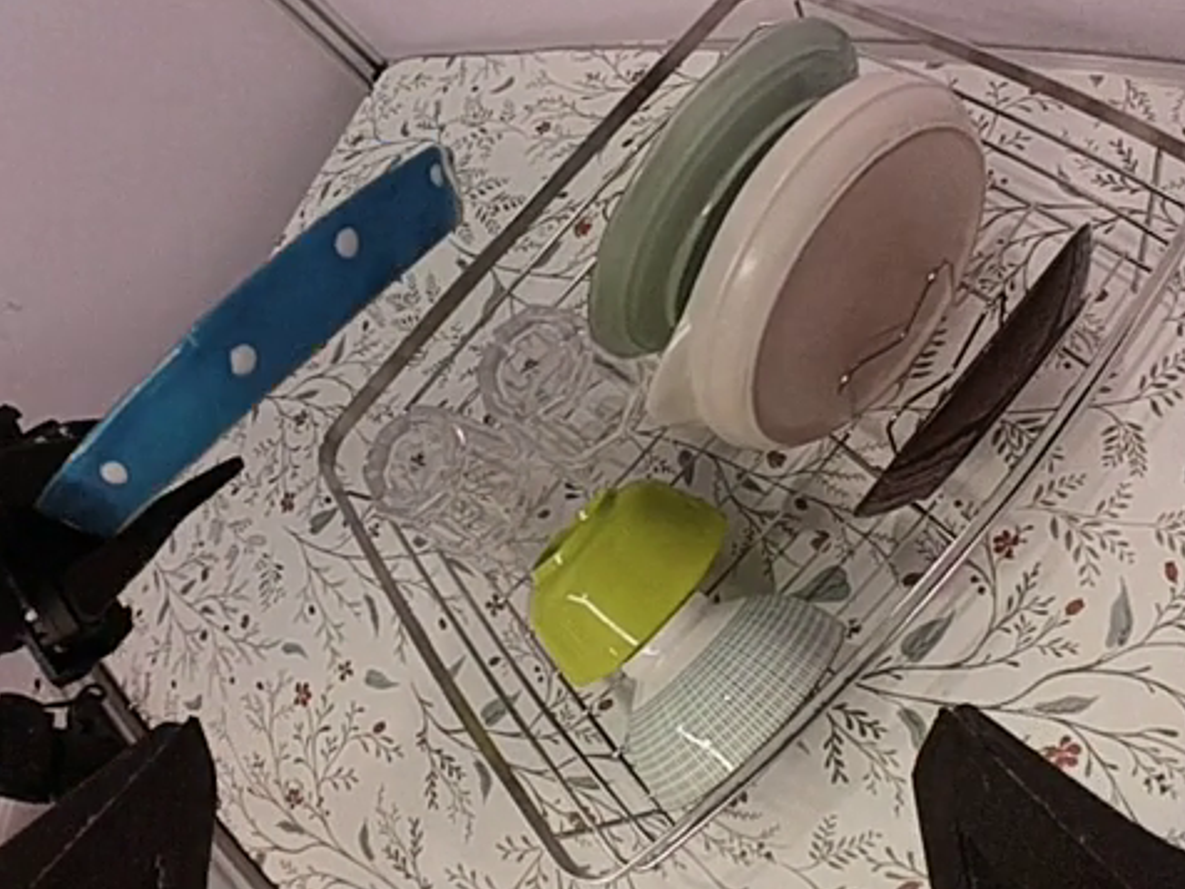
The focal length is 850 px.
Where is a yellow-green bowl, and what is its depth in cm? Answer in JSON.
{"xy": [626, 578], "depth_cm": 35.7}
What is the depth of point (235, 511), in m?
0.696
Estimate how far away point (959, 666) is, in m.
0.350
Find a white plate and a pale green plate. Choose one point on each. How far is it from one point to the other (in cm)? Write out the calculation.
White plate: pixel (837, 257), depth: about 30.7 cm
Pale green plate: pixel (713, 168), depth: about 33.1 cm
Offset in the image plane: about 5.7 cm
Depth offset = 33.1 - 30.7 = 2.4 cm
Distance = sqrt(offset in the image plane^2 + depth offset^2) = sqrt(5.7^2 + 2.4^2) = 6.2 cm
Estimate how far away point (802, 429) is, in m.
0.365
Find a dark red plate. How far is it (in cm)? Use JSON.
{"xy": [984, 372], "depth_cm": 26.4}
